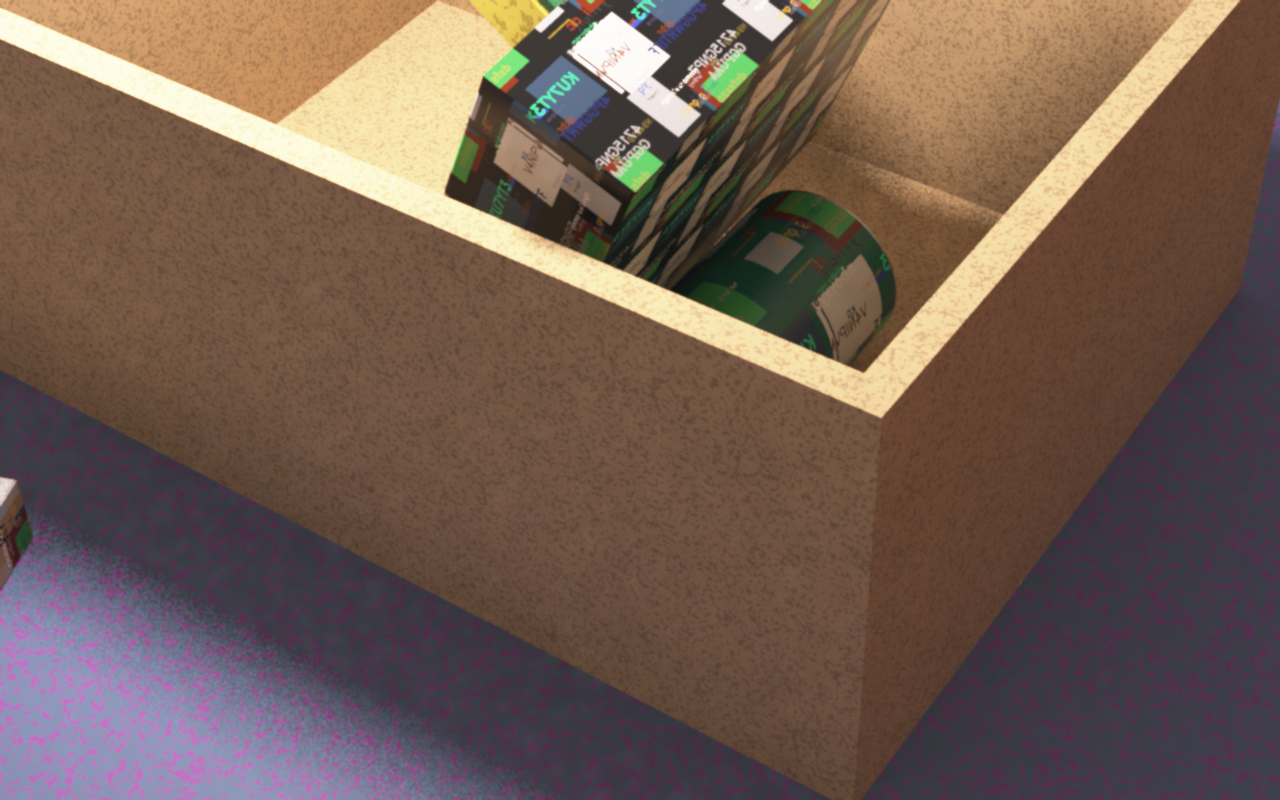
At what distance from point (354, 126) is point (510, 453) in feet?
1.025

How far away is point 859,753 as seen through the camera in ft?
2.288

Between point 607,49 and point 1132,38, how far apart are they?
0.260 m

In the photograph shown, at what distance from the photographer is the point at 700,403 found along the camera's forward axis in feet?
2.095

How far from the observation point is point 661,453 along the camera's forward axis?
0.663 m

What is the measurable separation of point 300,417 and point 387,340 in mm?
71

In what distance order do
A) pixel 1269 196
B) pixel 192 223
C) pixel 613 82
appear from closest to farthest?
pixel 613 82, pixel 192 223, pixel 1269 196

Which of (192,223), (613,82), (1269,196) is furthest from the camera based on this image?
(1269,196)

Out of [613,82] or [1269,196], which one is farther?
[1269,196]

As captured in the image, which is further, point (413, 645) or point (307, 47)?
point (307, 47)

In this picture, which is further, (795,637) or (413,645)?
(413,645)

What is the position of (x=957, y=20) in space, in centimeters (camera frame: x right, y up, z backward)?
(12.2, 14.6, -88.0)

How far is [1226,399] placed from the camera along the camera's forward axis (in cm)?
84.7

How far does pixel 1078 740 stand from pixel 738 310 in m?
0.184

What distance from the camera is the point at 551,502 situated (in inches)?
27.96

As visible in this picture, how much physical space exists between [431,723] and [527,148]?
20.1 centimetres

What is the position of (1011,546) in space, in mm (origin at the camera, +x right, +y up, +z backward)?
(123, -48, -754)

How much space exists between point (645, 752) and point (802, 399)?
0.560ft

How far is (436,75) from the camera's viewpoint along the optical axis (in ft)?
3.293

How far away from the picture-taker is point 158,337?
2.591ft

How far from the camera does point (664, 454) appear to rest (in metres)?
0.662

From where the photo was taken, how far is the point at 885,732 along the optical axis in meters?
0.713

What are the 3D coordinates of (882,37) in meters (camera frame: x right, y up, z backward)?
(0.096, 0.144, -0.907)
